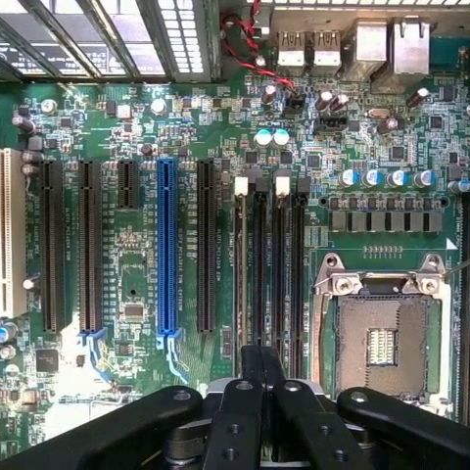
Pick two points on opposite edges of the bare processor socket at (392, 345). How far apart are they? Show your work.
True span ≈ 4.8 cm
Endpoints: (338, 344), (425, 346)
Span in pixels = √((425 - 338)² + (346 - 344)²) = 87 px
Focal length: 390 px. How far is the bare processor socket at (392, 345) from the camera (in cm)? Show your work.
Depth = focal length · true span / span in pixels = 390 · 4.8 / 87 = 21.5 cm
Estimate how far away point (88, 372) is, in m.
0.210
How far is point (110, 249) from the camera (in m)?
0.208
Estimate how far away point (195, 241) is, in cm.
20.8
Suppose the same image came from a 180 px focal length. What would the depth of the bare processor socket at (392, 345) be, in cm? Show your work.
Depth = focal length · true span / span in pixels = 180 · 4.8 / 87 = 9.9 cm
